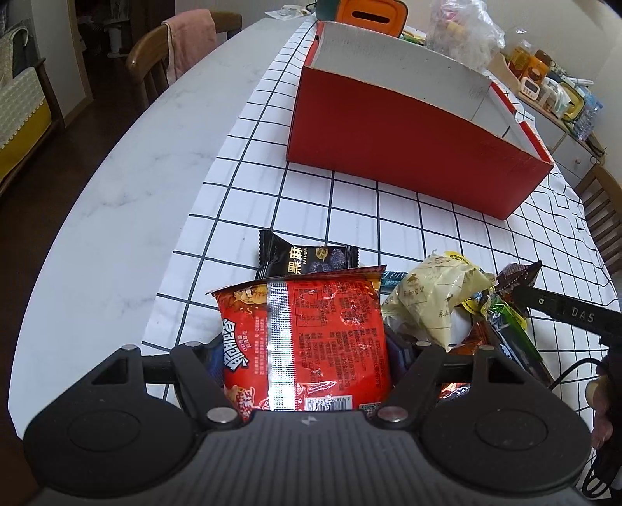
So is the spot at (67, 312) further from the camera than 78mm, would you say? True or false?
True.
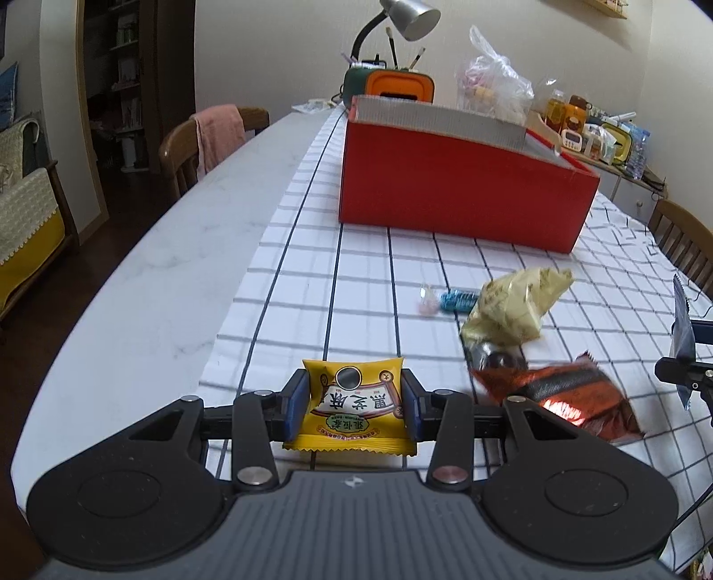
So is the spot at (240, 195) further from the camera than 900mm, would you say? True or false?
False.
